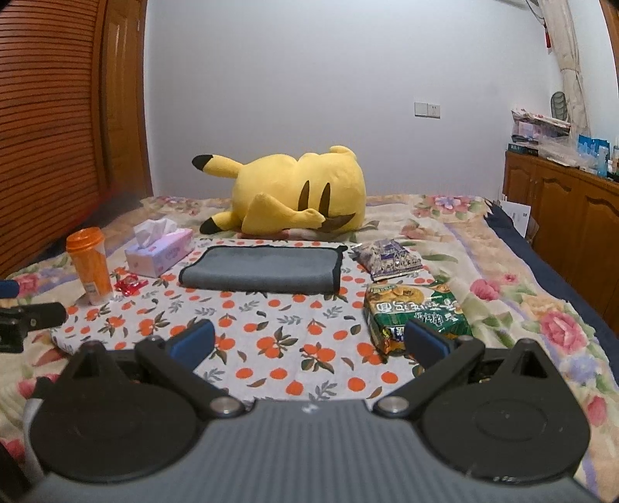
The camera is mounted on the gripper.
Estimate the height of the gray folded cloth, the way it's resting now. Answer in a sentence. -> As it sits, the gray folded cloth is 3.2 cm tall.
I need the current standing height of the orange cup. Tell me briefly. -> As it sits, the orange cup is 13.5 cm tall.
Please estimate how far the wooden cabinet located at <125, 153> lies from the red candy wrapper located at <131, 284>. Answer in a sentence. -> Between the wooden cabinet located at <125, 153> and the red candy wrapper located at <131, 284>, the distance is 165.6 cm.
